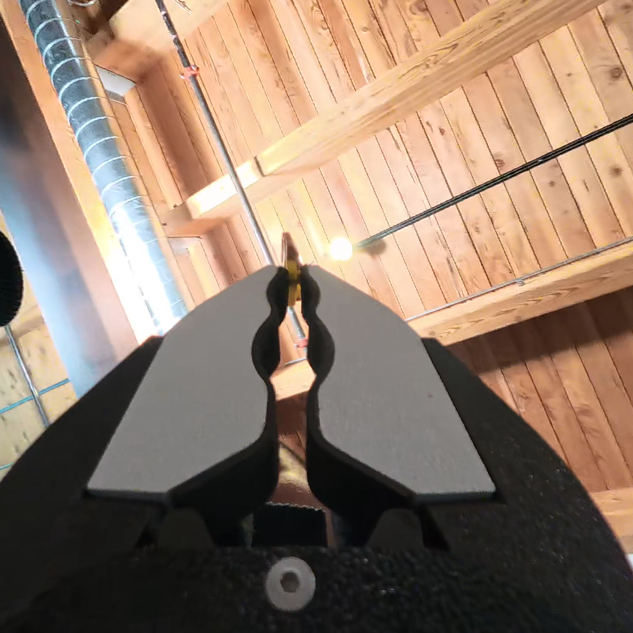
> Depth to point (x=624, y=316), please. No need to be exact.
217 cm
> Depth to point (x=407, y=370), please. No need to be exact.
9 cm
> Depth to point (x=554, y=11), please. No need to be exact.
185 cm
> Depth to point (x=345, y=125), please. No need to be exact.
214 cm
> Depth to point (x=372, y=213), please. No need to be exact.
252 cm
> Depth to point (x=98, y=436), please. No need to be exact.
7 cm
